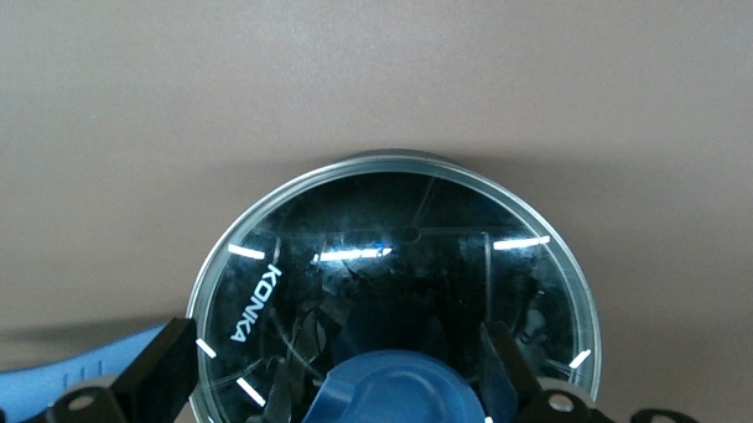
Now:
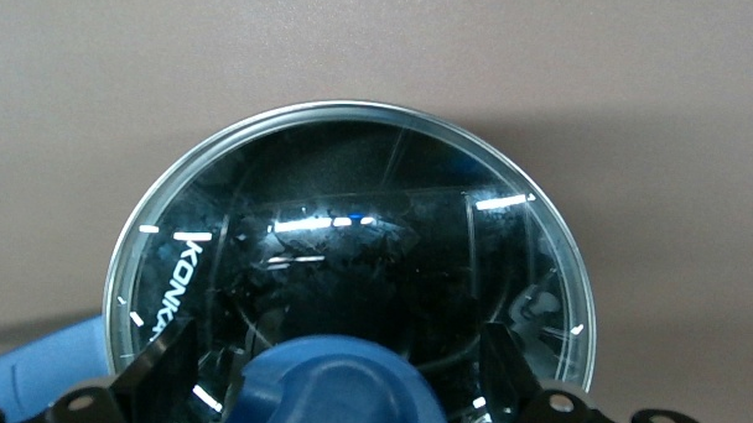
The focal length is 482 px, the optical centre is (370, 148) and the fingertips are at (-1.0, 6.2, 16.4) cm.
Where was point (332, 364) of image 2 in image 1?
[394, 374]
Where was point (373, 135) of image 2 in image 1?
[409, 178]
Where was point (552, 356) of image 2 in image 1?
[565, 372]
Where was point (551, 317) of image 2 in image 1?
[562, 335]
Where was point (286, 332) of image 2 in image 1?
[349, 345]
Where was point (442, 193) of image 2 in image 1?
[466, 229]
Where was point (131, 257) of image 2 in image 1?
[213, 275]
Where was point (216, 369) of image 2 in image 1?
[266, 372]
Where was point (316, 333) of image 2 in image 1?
[379, 348]
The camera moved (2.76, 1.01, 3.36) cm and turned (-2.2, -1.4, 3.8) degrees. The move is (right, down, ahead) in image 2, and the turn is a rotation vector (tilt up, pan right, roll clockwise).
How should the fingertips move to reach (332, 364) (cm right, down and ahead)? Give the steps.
Same point in image 1: (394, 374)
Lens distortion: small
With the camera's turn undone = (394, 374) rotated by (2.2, 1.4, -3.8) degrees = (419, 350)
Shift in x = 419 - 332 = 87 px
Pixels from centre = 419 - 370 = 49 px
Depth = (focal length * move right - pixels from centre * move ahead) / shift = (482 * 2.76 - 49 * 3.36) / 87 = (1330.32 - 164.64) / 87 = 1165.68 / 87 = 13.4 cm
Right of the camera = (x - centre x) * depth / focal length = (332 - 370) * 13.4 / 482 = -1.1 cm
Down from the camera = (y - centre y) * depth / focal length = (364 - 148) * 13.4 / 482 = 6.0 cm
From the fingertips = (right, down, depth) - fingertips = (-1.1, 6.0, 13.4) - (-1.0, 6.2, 16.4) = (-0.1, -0.2, -3.0) cm
If I closed now, would that point be between the fingertips? maybe
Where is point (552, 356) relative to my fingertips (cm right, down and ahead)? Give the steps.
Same point in image 1: (565, 372)
Lens distortion: small
With the camera's turn undone = (565, 372) rotated by (2.2, 1.4, -3.8) degrees = (589, 338)
Shift in x = 589 - 552 = 37 px
Pixels from centre = 589 - 370 = 219 px
Depth = (focal length * move right - pixels from centre * move ahead) / shift = (482 * 2.76 - 219 * 3.36) / 37 = (1330.32 - 735.84) / 37 = 594.48 / 37 = 16.1 cm
Right of the camera = (x - centre x) * depth / focal length = (552 - 370) * 16.1 / 482 = 6.1 cm
Down from the camera = (y - centre y) * depth / focal length = (356 - 148) * 16.1 / 482 = 6.9 cm
From the fingertips = (right, down, depth) - fingertips = (6.1, 6.9, 16.1) - (-1.0, 6.2, 16.4) = (7.1, 0.7, -0.3) cm
If I closed now, would that point be between the fingertips? no
